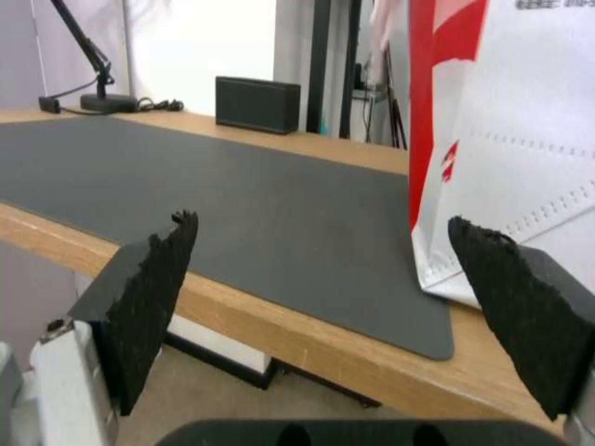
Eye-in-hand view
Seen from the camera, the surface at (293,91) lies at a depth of 78.9 cm.
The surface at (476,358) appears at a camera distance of 21.8 cm.
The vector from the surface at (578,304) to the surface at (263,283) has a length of 21.8 cm.
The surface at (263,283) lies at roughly 26.7 cm from the camera.
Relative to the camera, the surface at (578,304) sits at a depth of 7.7 cm.
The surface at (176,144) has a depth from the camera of 61.4 cm.
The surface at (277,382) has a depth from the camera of 125.9 cm.
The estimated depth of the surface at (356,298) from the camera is 25.8 cm.
